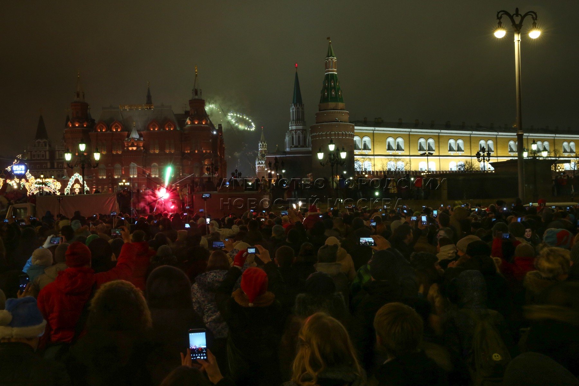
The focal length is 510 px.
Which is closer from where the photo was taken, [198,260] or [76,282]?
[76,282]

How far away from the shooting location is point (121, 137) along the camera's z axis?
73562 millimetres

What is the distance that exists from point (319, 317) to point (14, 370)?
1.65 m

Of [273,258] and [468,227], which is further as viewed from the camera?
[468,227]

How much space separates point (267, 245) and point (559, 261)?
4.33m

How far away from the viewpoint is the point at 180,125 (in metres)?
74.6

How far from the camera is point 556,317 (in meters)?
3.14

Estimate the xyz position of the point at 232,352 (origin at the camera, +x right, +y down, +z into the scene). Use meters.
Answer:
(-0.43, 1.20, 3.83)

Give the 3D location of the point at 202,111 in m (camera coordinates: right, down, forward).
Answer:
(-12.32, -11.63, 72.12)

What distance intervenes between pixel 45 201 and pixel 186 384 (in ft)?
65.0

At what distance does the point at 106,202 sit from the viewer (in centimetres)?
1997

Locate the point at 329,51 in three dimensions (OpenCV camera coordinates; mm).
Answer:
(5083, -17903, 64438)

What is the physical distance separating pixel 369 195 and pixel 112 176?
2072 inches

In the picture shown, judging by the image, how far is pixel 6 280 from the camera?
214 inches

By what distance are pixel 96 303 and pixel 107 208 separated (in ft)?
58.2

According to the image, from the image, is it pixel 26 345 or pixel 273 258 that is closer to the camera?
pixel 26 345

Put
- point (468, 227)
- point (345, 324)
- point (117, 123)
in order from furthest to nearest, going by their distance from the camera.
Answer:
point (117, 123), point (468, 227), point (345, 324)

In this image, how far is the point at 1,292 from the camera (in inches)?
167

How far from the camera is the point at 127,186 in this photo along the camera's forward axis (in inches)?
2753

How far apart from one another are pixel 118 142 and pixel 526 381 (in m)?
76.2

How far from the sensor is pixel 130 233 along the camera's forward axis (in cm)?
945

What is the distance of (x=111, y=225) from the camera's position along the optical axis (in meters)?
11.6

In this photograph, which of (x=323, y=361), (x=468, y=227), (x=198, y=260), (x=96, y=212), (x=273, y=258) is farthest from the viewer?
(x=96, y=212)
